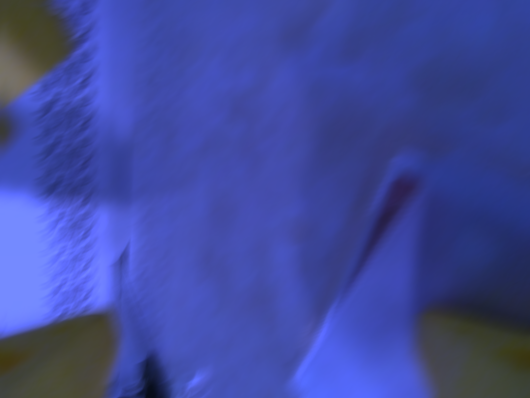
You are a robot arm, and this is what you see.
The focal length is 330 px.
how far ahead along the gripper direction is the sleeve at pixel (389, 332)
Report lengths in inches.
0.6
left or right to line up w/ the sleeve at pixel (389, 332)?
right
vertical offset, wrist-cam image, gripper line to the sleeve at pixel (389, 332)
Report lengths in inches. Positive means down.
0.8
